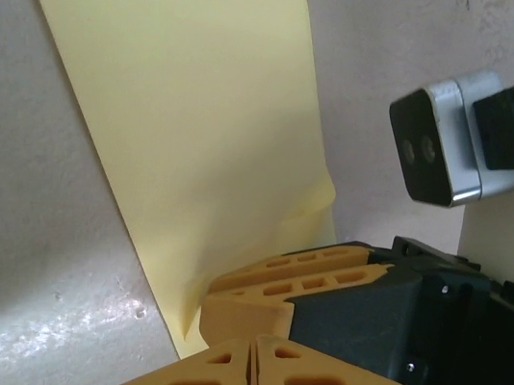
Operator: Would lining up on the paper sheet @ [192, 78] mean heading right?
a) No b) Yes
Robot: a) No
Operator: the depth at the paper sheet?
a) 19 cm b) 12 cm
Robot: b) 12 cm
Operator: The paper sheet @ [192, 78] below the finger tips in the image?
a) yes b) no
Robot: b) no
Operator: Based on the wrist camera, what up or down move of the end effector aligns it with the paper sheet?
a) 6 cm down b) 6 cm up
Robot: b) 6 cm up
